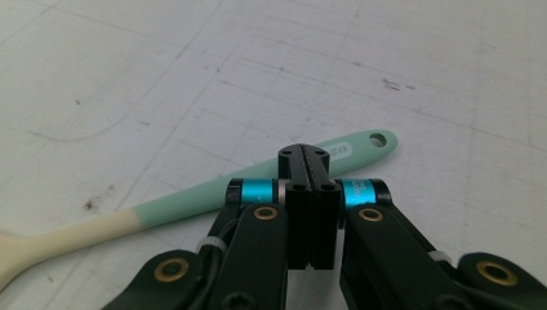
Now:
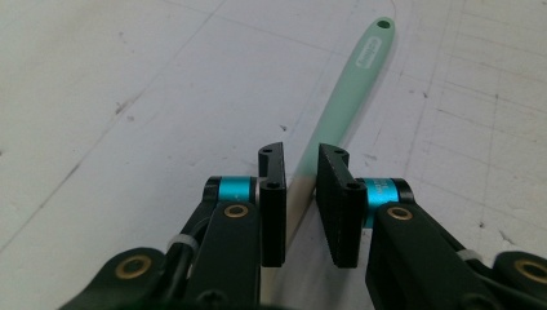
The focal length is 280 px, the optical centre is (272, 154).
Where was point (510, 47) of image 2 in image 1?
[312, 27]
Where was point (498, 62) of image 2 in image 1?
[295, 40]
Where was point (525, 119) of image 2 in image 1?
[297, 87]
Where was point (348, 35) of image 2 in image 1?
[170, 21]
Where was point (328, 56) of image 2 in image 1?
[143, 40]
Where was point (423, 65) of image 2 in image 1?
[227, 44]
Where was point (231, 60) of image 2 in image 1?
[53, 46]
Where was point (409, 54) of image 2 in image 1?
[218, 36]
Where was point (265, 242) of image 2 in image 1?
on the gripper
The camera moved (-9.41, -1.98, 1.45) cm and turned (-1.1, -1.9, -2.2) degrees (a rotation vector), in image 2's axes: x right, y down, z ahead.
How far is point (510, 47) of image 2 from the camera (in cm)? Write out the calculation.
Same point in image 1: (312, 27)
Lens distortion: small
Without the rotation = (312, 27) rotated by (1.1, 1.9, 2.2) degrees = (327, 22)
Disparity in x = 327 - 510 = -183 px
Pixels from centre = 327 - 272 = 55 px
Depth = (focal length × move right - pixels from centre × move ahead) / disparity = (280 × (-9.41) - 55 × 1.45) / (-183) = (-2634.8 - 79.75) / (-183) = -2714.55 / (-183) = 14.8 cm
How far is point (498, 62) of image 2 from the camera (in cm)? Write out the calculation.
Same point in image 1: (295, 40)
Lens distortion: small
Without the rotation = (295, 40) rotated by (1.1, 1.9, 2.2) degrees = (309, 34)
Disparity in x = 309 - 498 = -189 px
Pixels from centre = 309 - 272 = 37 px
Depth = (focal length × move right - pixels from centre × move ahead) / disparity = (280 × (-9.41) - 37 × 1.45) / (-189) = (-2634.8 - 53.65) / (-189) = -2688.45 / (-189) = 14.2 cm
